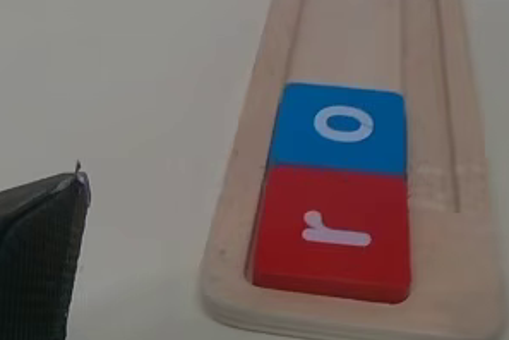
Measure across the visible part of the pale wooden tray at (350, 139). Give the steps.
Real size: about 6.1 cm
Opposite edges: (237, 127), (484, 154)
Size in the image = sqrt((484 - 237)^2 + (154 - 127)^2) = 248 px
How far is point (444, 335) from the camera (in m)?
0.127
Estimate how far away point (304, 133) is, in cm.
16.3
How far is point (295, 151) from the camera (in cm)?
15.8
